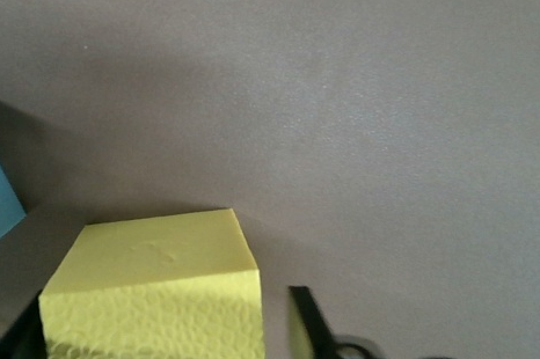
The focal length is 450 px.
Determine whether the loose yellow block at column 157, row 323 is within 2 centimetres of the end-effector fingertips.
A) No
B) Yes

A

